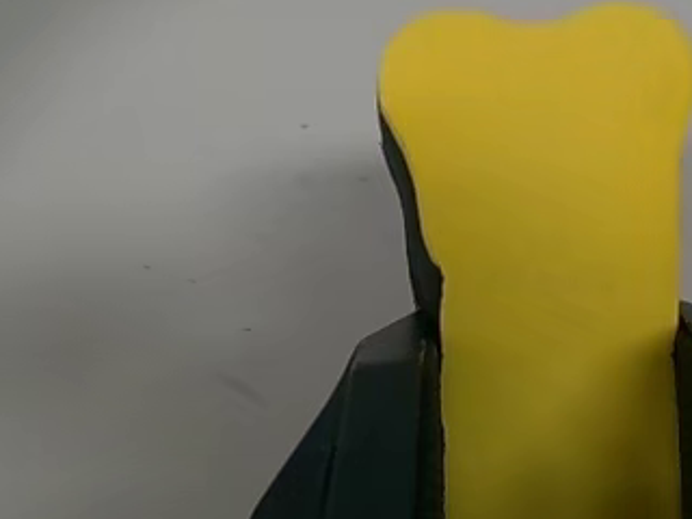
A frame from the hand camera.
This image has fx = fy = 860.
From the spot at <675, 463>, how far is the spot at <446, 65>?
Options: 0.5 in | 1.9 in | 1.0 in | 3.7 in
1.9 in
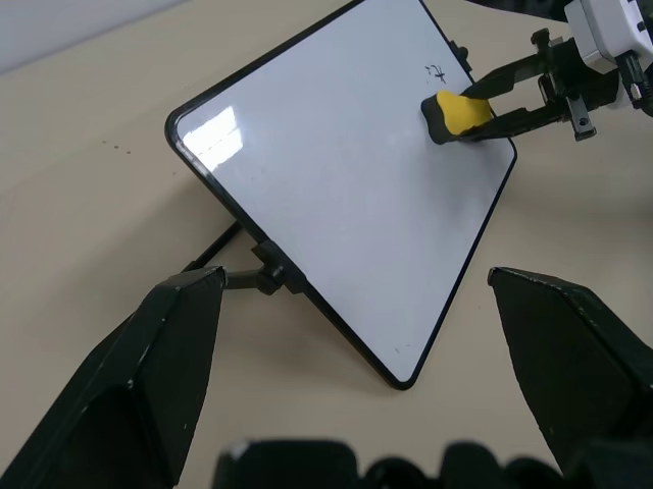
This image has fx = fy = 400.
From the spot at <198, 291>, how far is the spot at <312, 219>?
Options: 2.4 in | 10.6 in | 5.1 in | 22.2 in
5.1 in
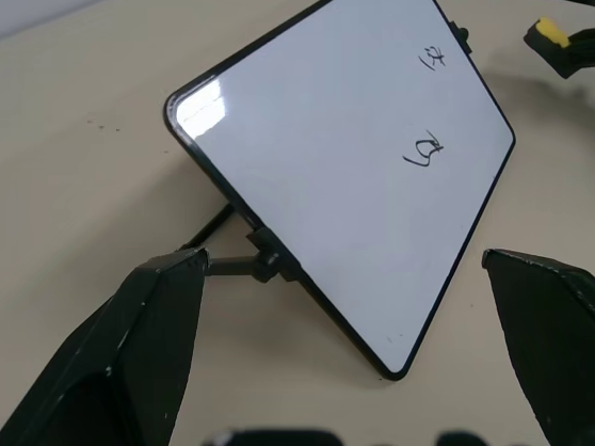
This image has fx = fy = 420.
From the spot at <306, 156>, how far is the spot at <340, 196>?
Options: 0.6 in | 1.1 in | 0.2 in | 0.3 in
1.1 in
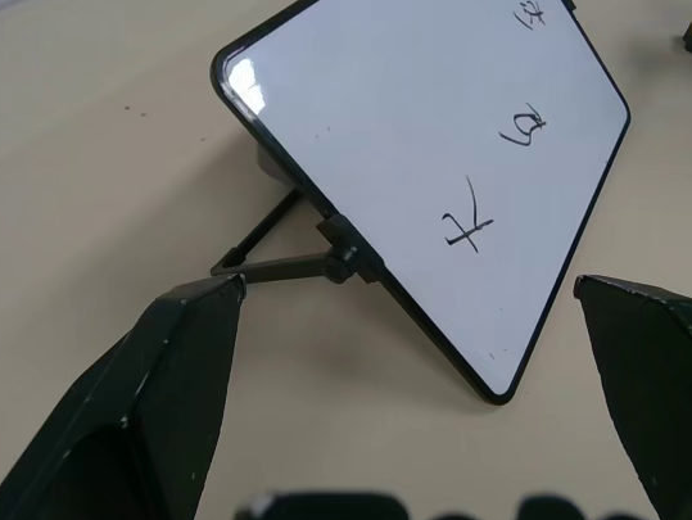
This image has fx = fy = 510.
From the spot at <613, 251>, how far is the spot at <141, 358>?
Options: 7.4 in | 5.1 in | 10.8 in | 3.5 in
10.8 in
